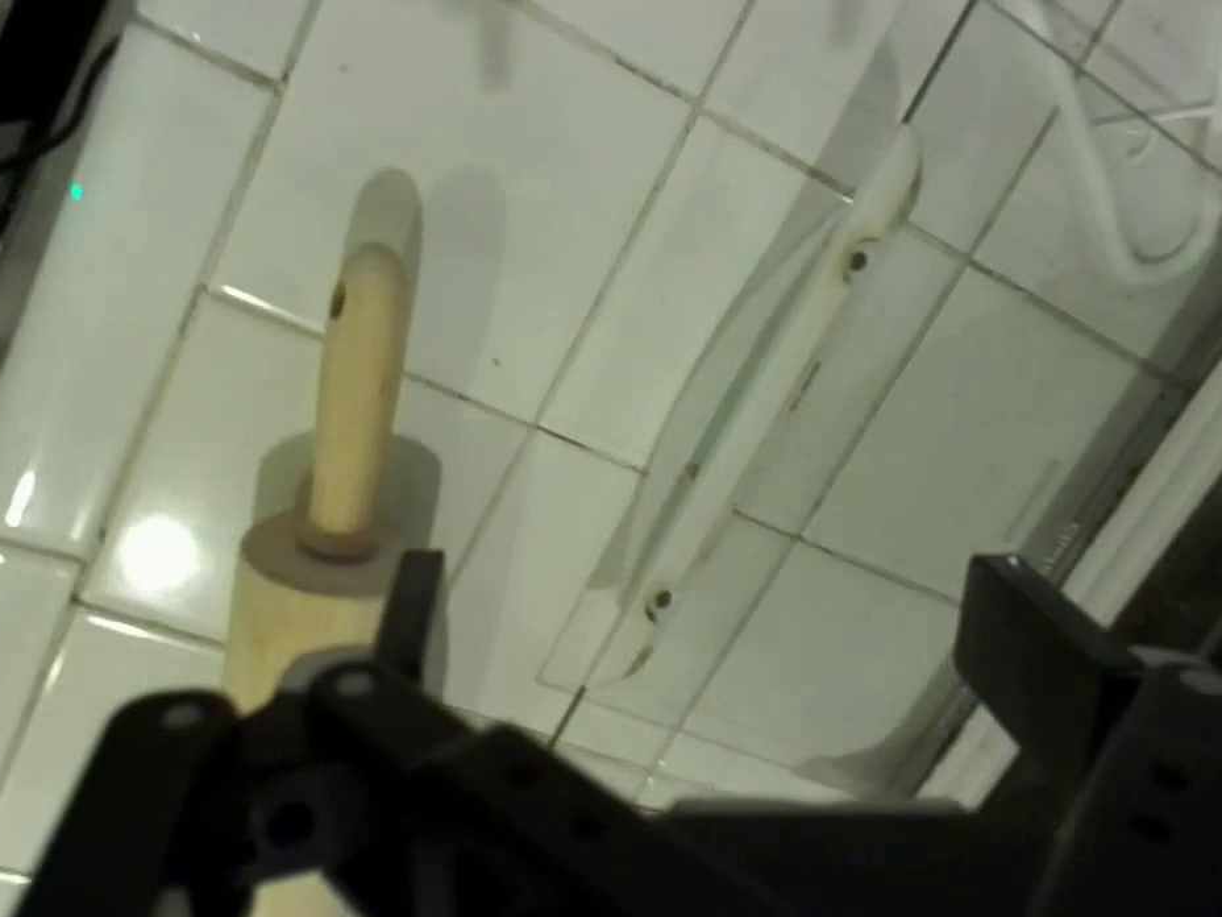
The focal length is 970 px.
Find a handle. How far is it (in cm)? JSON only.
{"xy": [371, 294], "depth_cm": 25.3}
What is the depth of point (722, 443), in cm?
33.9
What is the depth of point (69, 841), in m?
0.09
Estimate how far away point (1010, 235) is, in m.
0.33
